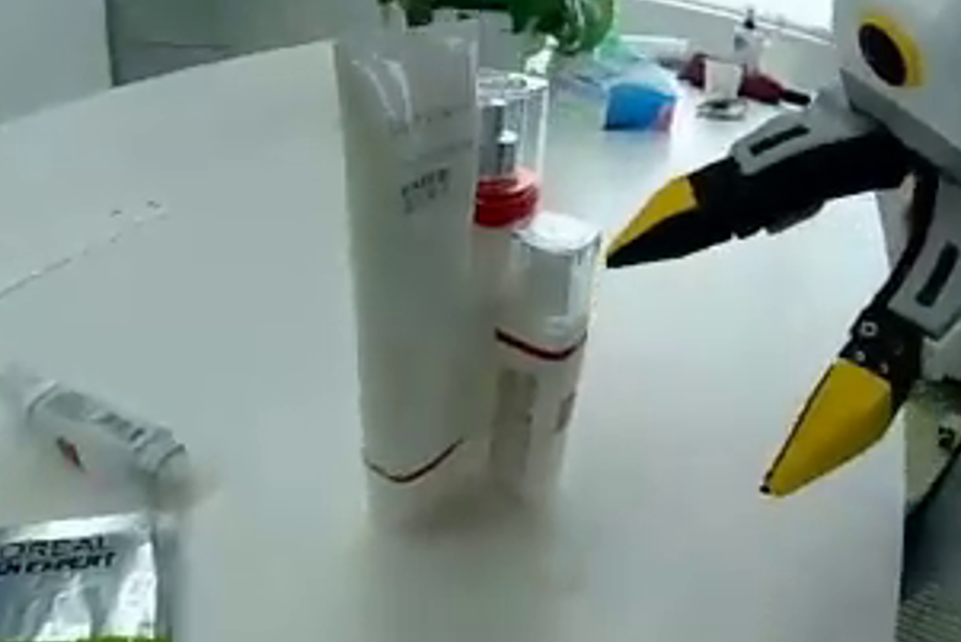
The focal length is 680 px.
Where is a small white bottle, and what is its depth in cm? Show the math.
Position in the image: (544, 321)
Edges: (495, 347), (580, 363)
Size in pixels = sqrt((580 - 495)^2 + (363 - 347)^2) = 86 px
Physical size ≈ 3.1 cm
Depth = focal length * physical size / size in pixels = 680 * 3.1 / 86 = 24.5 cm
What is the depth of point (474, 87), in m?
0.193
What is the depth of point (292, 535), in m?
0.271
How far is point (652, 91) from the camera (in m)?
0.781
